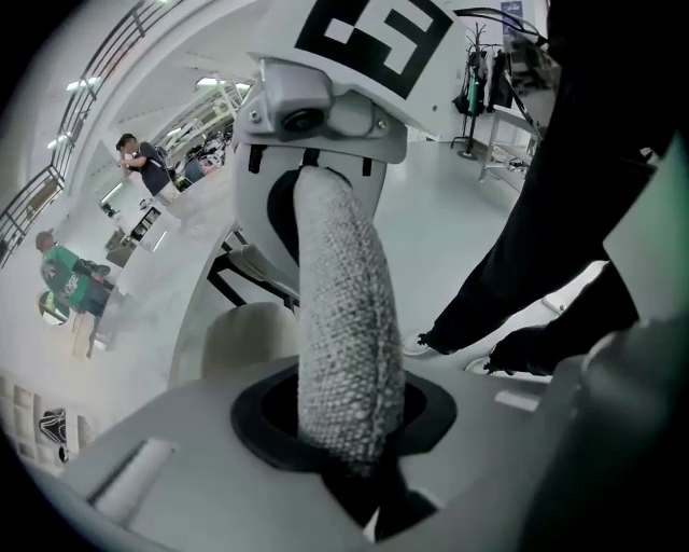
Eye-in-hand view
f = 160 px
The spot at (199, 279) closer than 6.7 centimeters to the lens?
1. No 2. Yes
1
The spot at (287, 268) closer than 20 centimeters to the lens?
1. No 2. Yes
2
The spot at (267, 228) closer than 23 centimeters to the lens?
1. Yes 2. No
1
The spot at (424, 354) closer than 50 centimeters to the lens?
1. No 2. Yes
1
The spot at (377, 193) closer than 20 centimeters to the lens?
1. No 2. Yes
2
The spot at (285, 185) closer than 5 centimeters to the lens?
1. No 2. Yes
1
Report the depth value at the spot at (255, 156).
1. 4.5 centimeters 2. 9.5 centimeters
2
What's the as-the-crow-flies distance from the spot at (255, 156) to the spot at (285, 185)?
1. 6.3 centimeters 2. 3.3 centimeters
2
